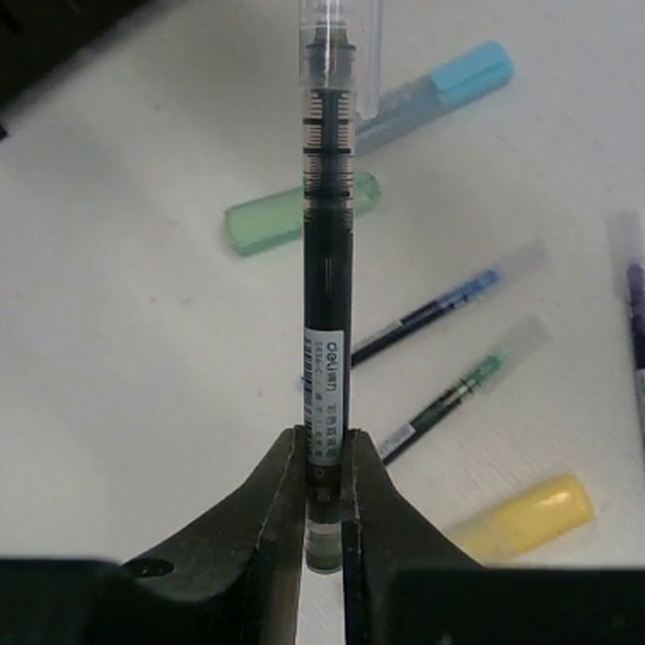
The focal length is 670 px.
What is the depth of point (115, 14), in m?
0.388
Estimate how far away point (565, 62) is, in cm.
37.2
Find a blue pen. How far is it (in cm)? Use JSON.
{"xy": [528, 256], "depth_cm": 34.7}
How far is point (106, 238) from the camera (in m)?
0.378
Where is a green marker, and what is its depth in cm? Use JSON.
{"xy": [512, 350], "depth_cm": 33.6}
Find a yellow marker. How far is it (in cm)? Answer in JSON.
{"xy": [550, 509], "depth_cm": 30.0}
